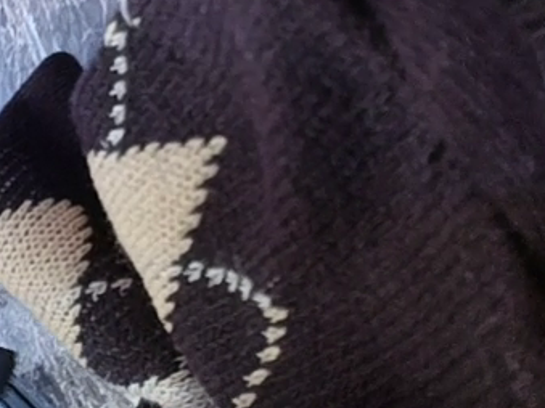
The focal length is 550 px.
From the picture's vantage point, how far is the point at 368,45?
0.048 meters

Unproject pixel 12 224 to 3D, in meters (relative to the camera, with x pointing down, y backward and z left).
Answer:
(0.003, -0.071, 0.036)

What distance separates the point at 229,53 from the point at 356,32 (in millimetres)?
13

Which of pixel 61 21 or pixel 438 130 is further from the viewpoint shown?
pixel 61 21

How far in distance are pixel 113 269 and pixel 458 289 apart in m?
0.045

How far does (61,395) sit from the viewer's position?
196mm

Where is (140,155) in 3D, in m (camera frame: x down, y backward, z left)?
(-0.006, -0.060, 0.015)

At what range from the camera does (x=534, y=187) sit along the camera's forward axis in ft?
0.151

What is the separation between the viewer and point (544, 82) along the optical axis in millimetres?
47

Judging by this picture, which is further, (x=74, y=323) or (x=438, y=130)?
(x=74, y=323)

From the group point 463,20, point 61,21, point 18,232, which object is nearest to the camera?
point 463,20

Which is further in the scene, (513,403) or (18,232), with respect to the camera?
(18,232)

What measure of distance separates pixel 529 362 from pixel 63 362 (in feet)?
0.555

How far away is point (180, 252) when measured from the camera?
0.200ft

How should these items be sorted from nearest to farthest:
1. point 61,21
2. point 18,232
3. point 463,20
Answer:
1. point 463,20
2. point 18,232
3. point 61,21

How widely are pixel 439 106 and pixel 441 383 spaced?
2.7cm

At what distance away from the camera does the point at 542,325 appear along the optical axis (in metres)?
0.049

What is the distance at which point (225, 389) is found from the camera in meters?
0.060

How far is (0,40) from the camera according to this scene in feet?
0.457

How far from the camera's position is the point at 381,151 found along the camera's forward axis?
0.049 m

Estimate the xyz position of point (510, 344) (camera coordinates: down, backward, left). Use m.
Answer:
(0.013, -0.049, -0.023)

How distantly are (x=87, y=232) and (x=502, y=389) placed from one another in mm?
55

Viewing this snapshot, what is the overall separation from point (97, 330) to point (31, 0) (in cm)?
8.9
